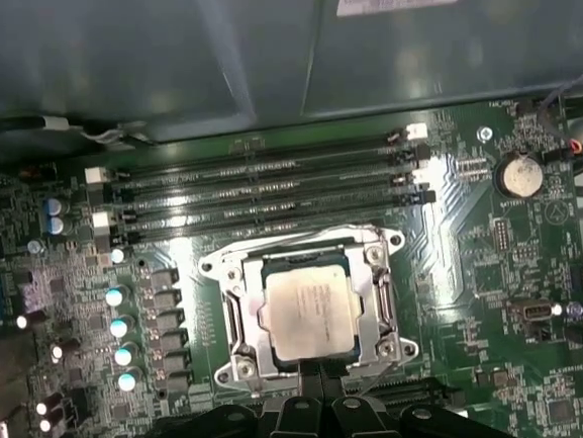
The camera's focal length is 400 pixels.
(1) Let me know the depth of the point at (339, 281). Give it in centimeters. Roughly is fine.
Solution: Around 19 cm.
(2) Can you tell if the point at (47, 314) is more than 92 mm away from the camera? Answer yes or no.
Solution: Yes.
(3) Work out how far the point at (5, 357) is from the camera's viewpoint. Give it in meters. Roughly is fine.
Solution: Around 0.18 m.
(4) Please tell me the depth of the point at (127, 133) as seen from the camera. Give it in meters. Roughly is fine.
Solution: Around 0.18 m.
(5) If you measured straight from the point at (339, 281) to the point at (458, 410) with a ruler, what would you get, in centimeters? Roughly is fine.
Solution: Around 8 cm.
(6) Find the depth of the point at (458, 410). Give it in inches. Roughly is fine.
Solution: Around 7 in.
